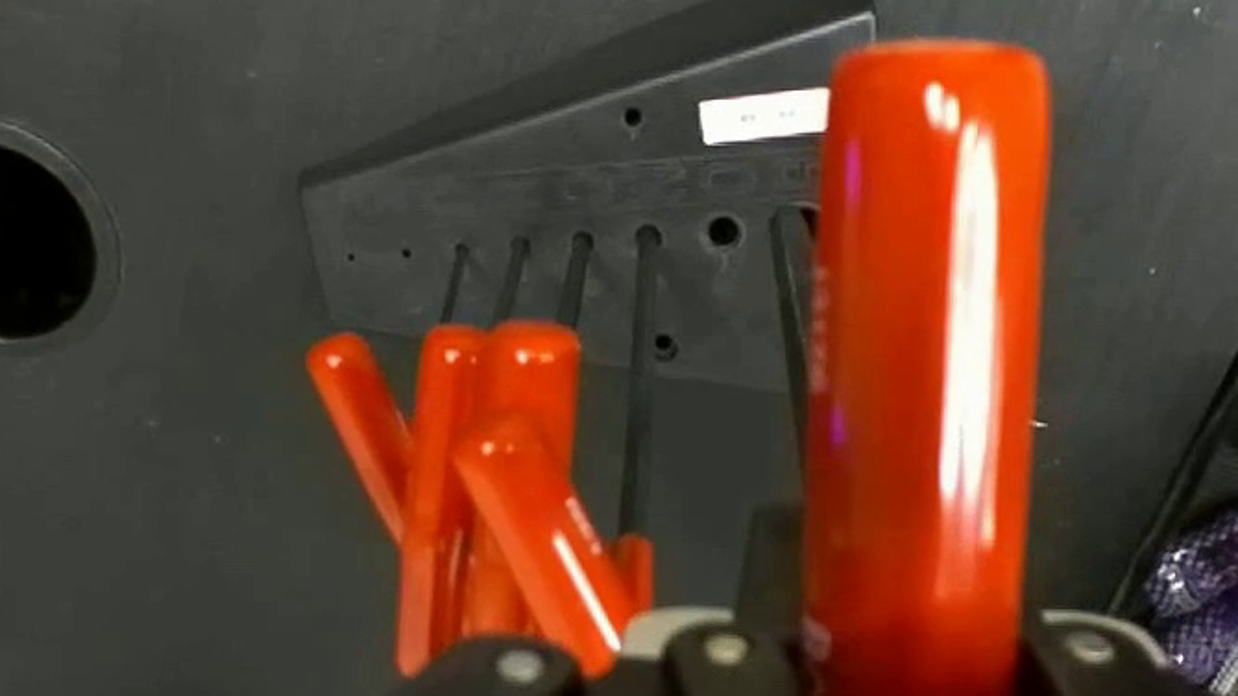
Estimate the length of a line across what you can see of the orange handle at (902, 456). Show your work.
Physical size ≈ 2.0 cm
Opposite edges: (808, 451), (1027, 464)
Apparent size = sqrt((1027 - 808)^2 + (464 - 451)^2) = 219 px
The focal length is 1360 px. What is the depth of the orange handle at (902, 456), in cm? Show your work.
Distance = focal length * physical size / apparent size = 1360 * 2.0 / 219 = 12.4 cm
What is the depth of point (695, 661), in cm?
12.4
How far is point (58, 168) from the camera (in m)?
0.460
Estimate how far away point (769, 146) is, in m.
0.408
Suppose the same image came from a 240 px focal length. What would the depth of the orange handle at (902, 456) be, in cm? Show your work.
Distance = focal length * physical size / apparent size = 240 * 2.0 / 219 = 2.2 cm
